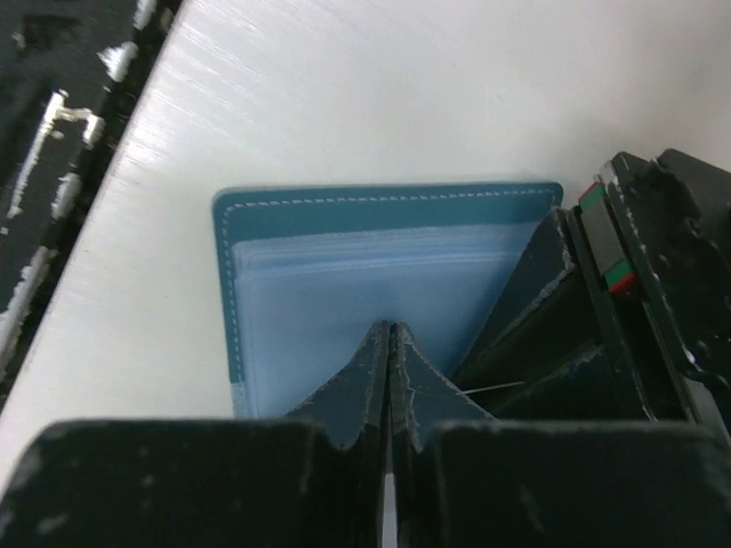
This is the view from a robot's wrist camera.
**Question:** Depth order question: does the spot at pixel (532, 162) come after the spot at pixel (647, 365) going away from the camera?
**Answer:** yep

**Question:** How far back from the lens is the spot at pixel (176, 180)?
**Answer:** 12.6 centimetres

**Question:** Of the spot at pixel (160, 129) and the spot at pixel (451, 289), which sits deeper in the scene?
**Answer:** the spot at pixel (451, 289)

